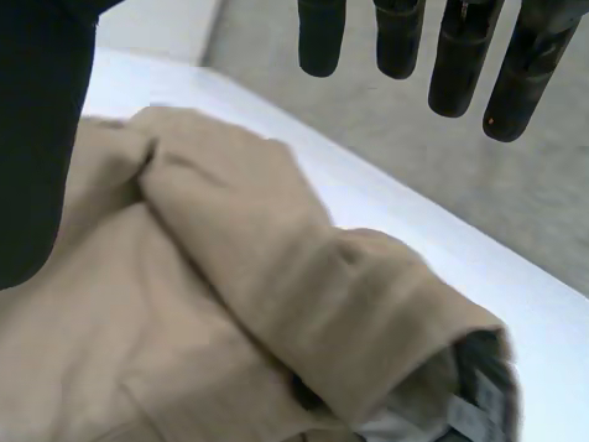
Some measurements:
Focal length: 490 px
(1) Quick one: depth of the spot at pixel (504, 24)?
Solution: About 67.5 cm.
(2) depth of the spot at pixel (448, 433)
Solution: Roughly 25.3 cm from the viewpoint.
(3) checking depth order, the spot at pixel (483, 386) or the spot at pixel (402, 155) nearer the camera?
Solution: The spot at pixel (483, 386) is nearer.
(4) depth of the spot at pixel (562, 128)
Solution: The camera is 65.0 cm from the spot at pixel (562, 128).
(5) If you measured from the camera, would the spot at pixel (418, 421) or the spot at pixel (514, 238) be closer?
Solution: The spot at pixel (418, 421) is closest.
